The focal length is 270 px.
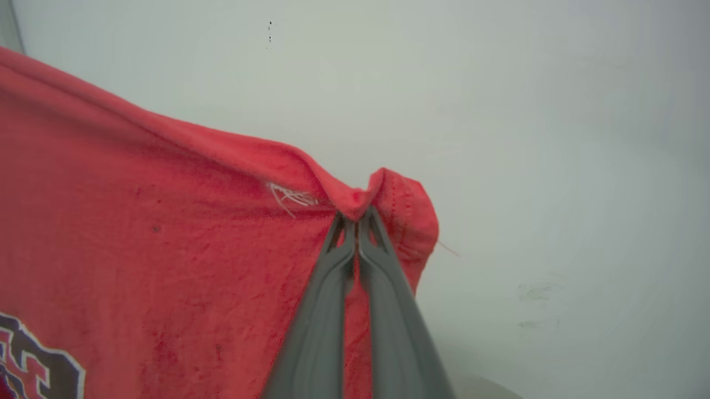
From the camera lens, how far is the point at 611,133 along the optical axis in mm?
428

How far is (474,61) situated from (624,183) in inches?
13.13

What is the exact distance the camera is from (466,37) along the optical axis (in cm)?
42.3

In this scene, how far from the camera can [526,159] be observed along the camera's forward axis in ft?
1.571

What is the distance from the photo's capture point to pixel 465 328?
0.636 meters

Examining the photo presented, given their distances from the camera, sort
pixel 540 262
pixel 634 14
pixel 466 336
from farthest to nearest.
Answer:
pixel 466 336, pixel 540 262, pixel 634 14

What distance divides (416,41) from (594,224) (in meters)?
0.459

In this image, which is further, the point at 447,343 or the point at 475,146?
the point at 447,343

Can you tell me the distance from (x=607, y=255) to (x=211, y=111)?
0.864 metres

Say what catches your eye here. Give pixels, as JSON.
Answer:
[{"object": "garment", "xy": [166, 232]}]

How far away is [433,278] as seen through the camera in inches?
24.02

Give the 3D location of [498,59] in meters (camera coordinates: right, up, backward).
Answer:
(0.234, 0.223, -0.431)

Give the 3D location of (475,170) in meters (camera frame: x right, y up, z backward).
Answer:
(0.228, 0.051, -0.508)

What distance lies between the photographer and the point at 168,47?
0.552 metres

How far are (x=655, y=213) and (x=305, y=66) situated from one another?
67.9cm

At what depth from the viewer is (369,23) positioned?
0.436m

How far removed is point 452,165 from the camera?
0.516 m

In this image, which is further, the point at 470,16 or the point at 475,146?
the point at 475,146
